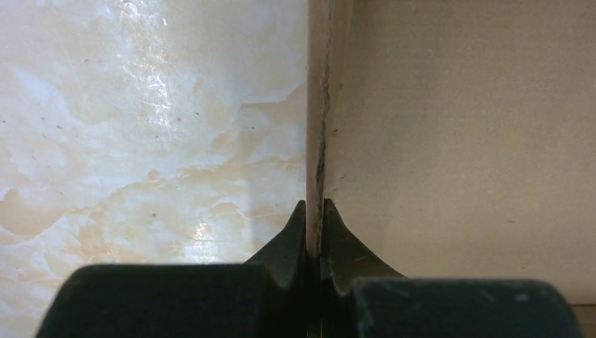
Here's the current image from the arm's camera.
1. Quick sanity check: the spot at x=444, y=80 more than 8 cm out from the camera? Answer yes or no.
yes
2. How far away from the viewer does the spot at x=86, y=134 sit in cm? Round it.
15
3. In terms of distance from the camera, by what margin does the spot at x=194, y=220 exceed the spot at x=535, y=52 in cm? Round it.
6
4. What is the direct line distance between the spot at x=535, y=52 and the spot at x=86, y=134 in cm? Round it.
18
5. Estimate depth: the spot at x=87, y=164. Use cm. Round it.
16
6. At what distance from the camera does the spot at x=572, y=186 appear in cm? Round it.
15
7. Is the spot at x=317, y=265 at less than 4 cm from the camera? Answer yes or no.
no
